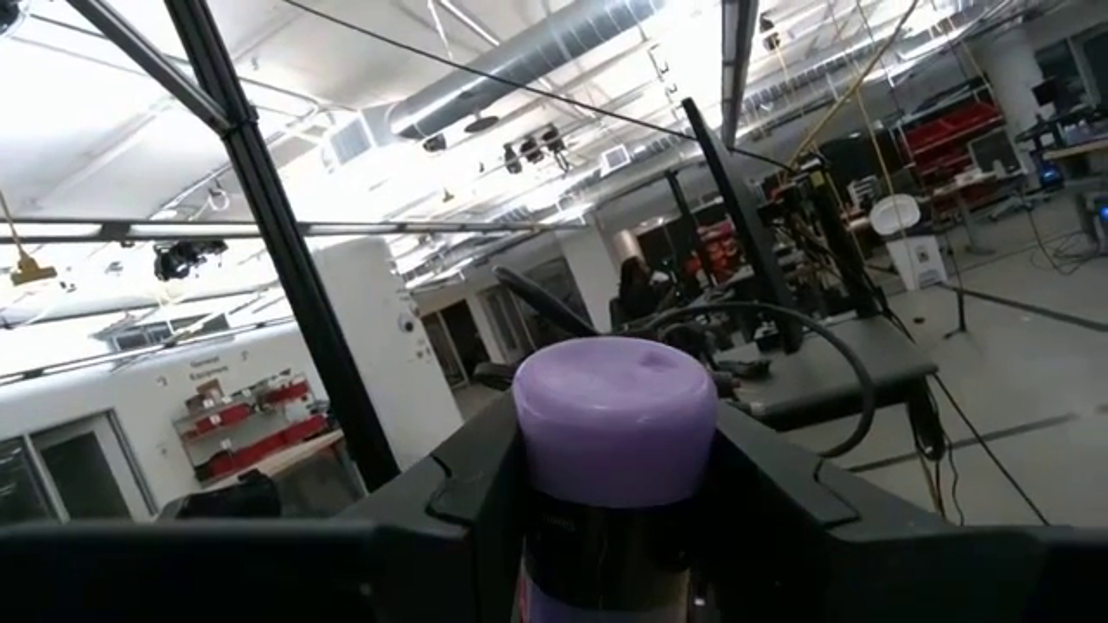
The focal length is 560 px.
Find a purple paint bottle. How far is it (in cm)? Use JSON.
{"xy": [613, 391], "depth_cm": 8.3}
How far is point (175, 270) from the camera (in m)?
4.538
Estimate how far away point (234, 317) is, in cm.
527.8
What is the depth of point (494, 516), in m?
0.069
